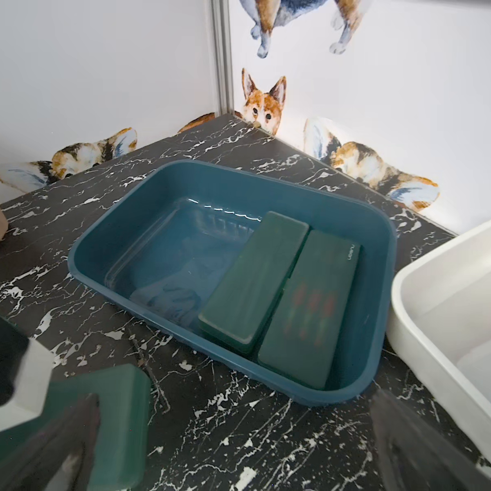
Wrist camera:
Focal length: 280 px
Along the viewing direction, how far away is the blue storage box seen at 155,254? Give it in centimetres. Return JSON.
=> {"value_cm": 41.2}
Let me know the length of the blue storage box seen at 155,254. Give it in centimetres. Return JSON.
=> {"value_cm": 35.7}
